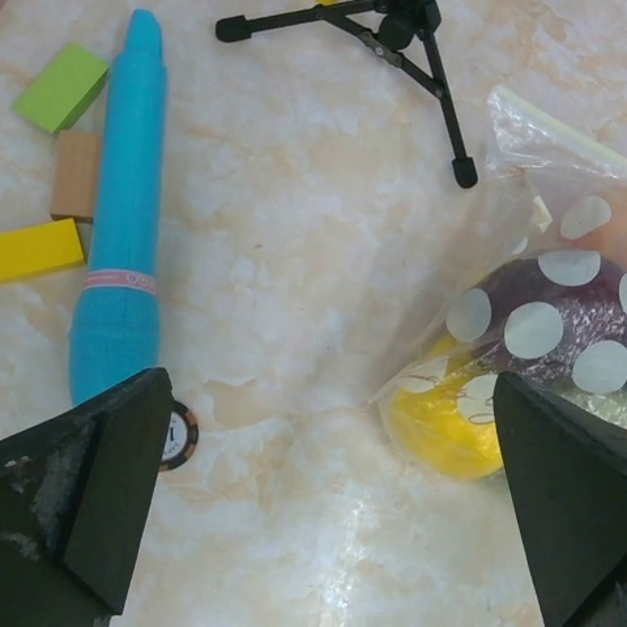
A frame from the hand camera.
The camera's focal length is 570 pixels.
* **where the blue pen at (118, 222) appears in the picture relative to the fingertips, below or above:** Above
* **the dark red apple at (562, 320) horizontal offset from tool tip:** Right: 4.5 inches
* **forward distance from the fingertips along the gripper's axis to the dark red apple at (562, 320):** 3.6 inches
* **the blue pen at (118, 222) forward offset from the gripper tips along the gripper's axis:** 5.6 inches
